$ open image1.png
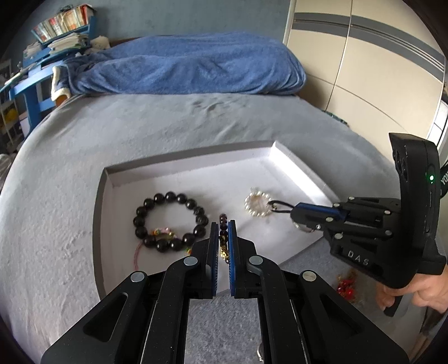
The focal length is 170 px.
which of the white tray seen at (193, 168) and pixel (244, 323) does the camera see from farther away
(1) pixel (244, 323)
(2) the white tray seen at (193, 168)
2
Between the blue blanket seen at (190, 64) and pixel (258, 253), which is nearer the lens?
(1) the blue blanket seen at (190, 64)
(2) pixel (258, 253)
2
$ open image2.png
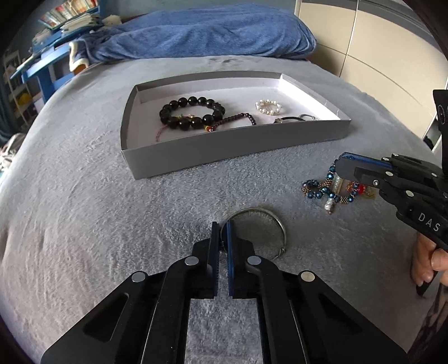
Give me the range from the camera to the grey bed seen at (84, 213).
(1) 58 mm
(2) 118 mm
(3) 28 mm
2
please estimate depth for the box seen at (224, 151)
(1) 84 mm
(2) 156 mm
2
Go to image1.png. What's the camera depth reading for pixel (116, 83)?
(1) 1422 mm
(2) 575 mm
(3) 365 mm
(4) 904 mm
2
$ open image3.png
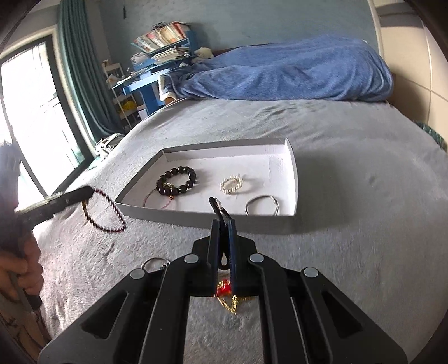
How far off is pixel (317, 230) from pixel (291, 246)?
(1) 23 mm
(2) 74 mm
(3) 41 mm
3
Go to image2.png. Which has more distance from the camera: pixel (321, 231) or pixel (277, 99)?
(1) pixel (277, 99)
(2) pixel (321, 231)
1
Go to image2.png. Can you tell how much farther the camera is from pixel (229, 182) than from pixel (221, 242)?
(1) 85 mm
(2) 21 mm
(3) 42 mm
3
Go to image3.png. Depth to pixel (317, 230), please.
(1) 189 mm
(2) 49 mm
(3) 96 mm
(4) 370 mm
1
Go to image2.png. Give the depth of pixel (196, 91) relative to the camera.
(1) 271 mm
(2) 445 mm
1
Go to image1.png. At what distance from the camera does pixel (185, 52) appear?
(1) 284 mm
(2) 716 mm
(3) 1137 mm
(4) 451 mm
2
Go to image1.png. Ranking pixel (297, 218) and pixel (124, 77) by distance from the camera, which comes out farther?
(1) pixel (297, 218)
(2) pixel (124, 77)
2
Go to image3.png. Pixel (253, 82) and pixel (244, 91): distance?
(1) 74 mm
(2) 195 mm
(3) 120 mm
1
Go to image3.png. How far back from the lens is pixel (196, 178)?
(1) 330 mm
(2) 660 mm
1
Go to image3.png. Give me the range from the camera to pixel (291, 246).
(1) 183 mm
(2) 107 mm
1
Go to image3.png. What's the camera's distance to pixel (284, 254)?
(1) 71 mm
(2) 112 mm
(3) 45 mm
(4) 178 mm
4
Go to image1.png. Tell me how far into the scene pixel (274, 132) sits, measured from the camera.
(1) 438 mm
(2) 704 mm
1
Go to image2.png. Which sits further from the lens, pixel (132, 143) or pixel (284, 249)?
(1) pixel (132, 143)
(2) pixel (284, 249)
1
